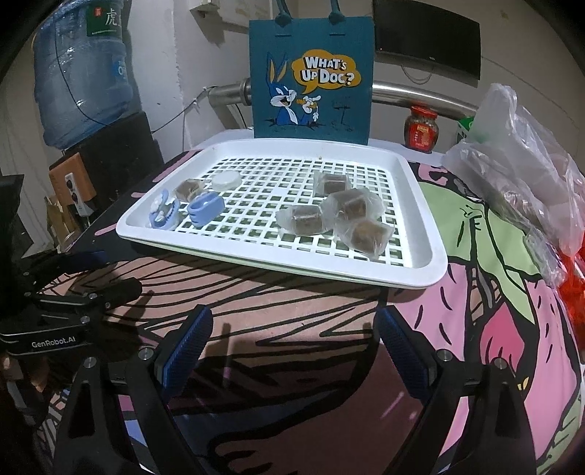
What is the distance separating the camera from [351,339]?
13.8cm

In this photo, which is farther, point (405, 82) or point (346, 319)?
point (405, 82)

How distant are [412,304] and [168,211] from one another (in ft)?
0.791

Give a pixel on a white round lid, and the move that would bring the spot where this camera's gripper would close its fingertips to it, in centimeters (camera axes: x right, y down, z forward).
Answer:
(227, 180), offset (-8.4, -11.7, 13.2)

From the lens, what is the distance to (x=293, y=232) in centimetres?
19.4

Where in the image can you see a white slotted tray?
(421, 270)

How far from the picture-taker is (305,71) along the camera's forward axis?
35.9 centimetres

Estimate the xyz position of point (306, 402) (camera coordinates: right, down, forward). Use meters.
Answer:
(0.007, 0.092, 0.108)

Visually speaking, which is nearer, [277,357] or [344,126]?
[277,357]

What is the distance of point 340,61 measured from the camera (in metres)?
0.324

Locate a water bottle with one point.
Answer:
(80,69)

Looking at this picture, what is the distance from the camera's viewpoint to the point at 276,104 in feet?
1.365

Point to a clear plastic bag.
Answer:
[519, 164]

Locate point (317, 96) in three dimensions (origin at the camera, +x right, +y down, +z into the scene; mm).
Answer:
(49, -307, 387)

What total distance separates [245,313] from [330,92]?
1.424 ft

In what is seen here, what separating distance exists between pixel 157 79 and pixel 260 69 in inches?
10.94

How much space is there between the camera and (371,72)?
0.317 meters

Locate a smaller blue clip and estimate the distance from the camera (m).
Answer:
(206,209), 0.206 m

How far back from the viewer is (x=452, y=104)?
365 millimetres

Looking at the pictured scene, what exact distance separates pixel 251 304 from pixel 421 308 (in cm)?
13.1

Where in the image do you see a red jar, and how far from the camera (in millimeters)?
(421,126), 381 millimeters

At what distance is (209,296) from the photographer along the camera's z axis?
167 millimetres

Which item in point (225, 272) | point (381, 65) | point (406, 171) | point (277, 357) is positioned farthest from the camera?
point (381, 65)
